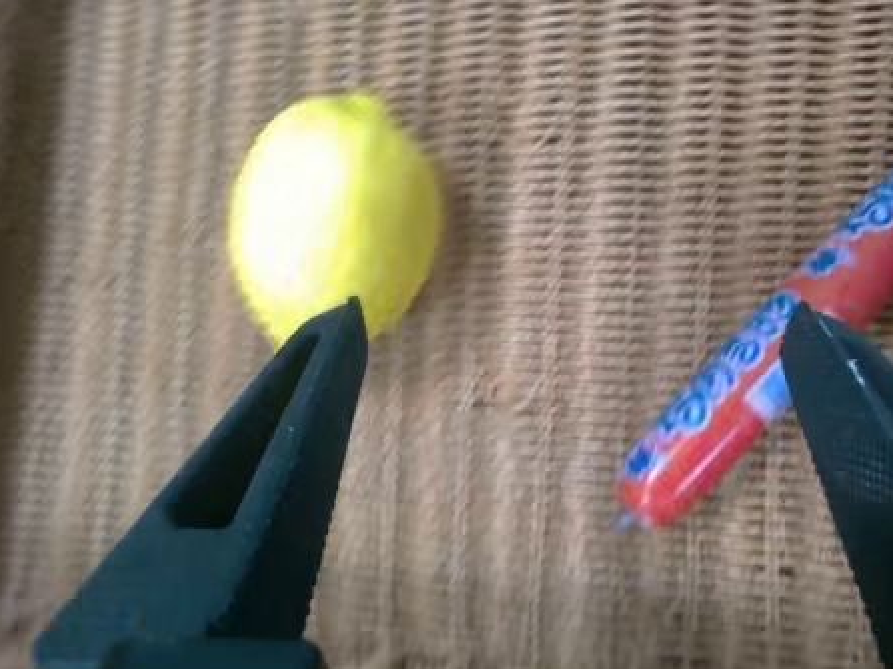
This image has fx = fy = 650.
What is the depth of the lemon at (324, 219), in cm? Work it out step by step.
Actual size ≈ 6.9 cm
Edges: (227, 231), (441, 205)
Size in pixels = sqrt((441 - 227)^2 + (231 - 205)^2) = 216 px
Distance = focal length * actual size / size in pixels = 650 * 6.9 / 216 = 20.8 cm
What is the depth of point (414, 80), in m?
0.254
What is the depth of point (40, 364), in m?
0.260
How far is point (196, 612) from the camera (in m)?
0.068
